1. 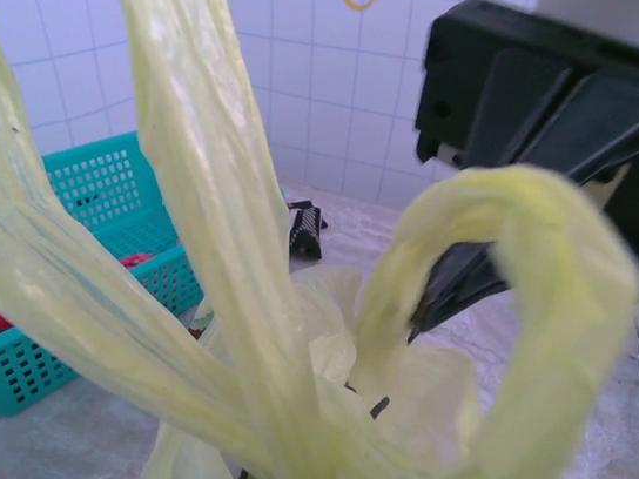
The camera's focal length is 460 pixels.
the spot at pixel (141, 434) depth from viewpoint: 14.5 in
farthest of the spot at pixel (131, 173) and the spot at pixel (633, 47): The spot at pixel (131, 173)
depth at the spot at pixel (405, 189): 30.0 in
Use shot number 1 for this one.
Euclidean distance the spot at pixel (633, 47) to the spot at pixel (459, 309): 3.5 in
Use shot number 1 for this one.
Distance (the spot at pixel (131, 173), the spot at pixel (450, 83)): 21.4 in
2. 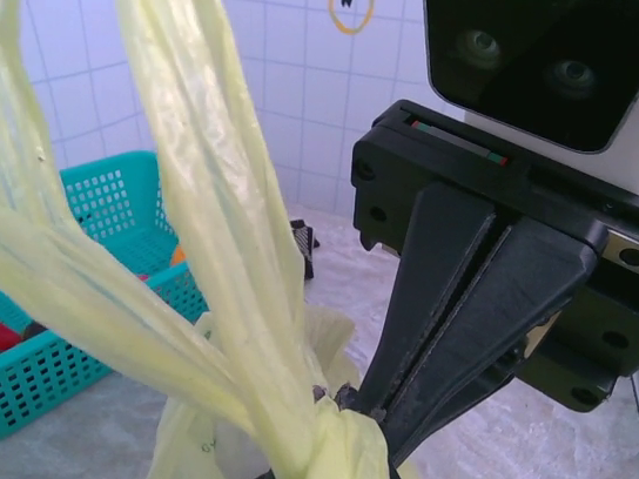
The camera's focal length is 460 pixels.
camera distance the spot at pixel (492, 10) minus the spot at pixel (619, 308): -1.4 in
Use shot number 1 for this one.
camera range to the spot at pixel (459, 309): 4.7 in
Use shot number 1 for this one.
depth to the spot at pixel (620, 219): 5.6 in
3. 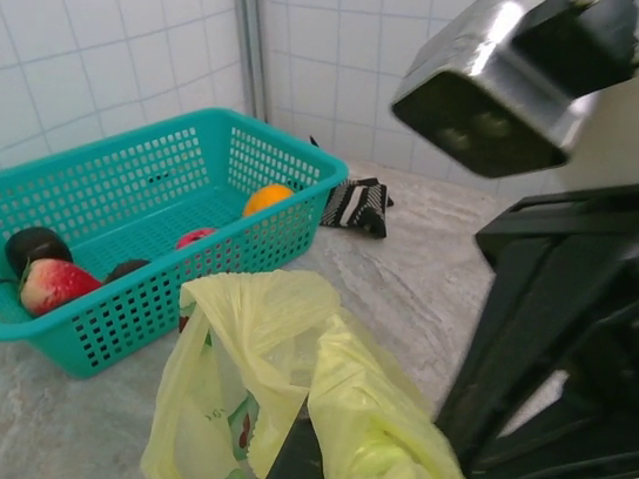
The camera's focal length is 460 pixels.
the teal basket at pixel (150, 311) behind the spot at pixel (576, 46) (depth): 11.9 in
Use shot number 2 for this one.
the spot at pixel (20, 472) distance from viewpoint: 13.8 in
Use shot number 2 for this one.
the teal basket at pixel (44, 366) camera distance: 14.0 in
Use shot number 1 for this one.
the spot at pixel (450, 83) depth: 6.0 in
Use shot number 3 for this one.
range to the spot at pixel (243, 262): 18.0 in
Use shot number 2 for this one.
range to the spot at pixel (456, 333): 4.1 in
